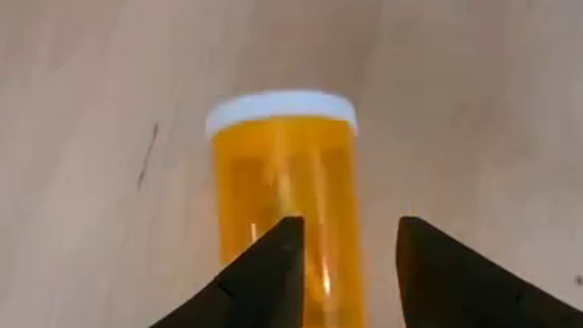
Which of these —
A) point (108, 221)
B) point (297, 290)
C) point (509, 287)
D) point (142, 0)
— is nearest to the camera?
point (509, 287)

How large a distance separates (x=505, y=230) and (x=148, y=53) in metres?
0.138

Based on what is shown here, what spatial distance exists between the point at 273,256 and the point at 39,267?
0.339 feet

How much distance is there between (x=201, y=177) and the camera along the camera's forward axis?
17.1cm

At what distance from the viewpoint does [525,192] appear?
180 millimetres

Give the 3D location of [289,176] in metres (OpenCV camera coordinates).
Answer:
(0.000, 0.003, 0.139)

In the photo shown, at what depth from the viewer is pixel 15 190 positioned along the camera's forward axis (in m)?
0.164

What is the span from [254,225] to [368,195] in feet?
0.162

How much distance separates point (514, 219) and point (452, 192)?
23 millimetres

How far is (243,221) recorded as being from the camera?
0.143m

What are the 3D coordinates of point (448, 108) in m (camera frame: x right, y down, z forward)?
(0.057, -0.020, 0.188)

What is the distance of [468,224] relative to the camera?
0.174 meters

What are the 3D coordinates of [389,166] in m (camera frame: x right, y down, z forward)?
(0.034, 0.001, 0.179)

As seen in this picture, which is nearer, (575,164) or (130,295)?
(130,295)

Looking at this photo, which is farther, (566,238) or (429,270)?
(566,238)

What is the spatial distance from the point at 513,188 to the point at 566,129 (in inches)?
1.34

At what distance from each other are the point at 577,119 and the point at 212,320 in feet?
0.580

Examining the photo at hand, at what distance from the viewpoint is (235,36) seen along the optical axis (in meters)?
0.190

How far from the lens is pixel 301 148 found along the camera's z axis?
140mm

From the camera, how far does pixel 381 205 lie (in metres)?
0.174

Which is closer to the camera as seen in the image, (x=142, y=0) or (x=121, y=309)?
(x=121, y=309)

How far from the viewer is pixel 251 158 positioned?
142 mm

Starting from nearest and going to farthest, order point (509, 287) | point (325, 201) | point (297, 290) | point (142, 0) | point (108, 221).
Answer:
point (509, 287) < point (297, 290) < point (325, 201) < point (108, 221) < point (142, 0)
